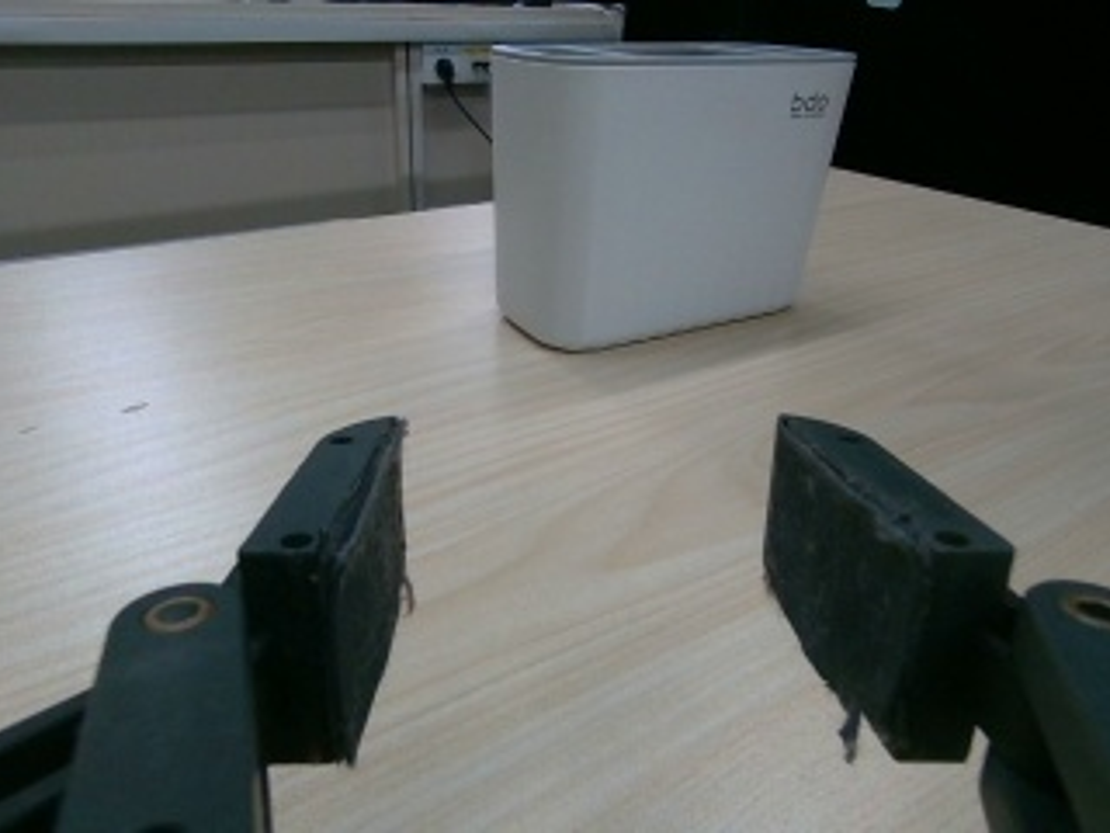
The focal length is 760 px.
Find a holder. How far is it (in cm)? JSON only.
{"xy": [671, 185], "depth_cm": 29.0}
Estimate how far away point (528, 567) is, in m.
0.197
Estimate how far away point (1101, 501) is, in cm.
23.5
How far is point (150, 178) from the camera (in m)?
1.434
